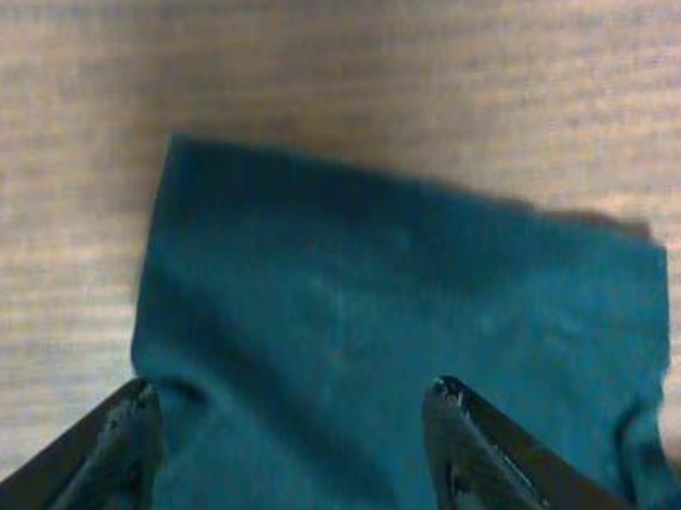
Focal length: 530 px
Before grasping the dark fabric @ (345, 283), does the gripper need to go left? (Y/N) N.
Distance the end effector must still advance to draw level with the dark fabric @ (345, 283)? 4.7 centimetres.
